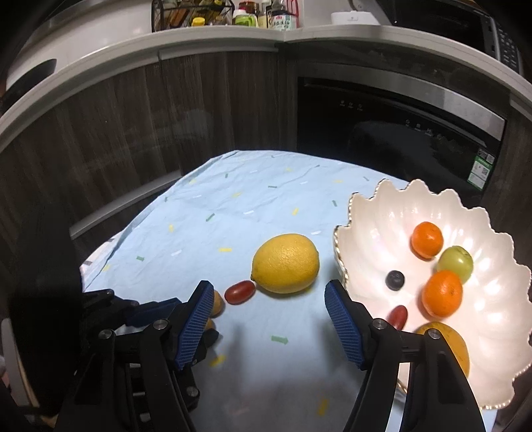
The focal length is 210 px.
1. The lemon is the target. Which way does the scalloped bowl seen at (375,219) have to move in the image to reach it, right or left?
left
2. Is the lemon too big across to fit between gripper fingers set to 3 centimetres? True or false?
true
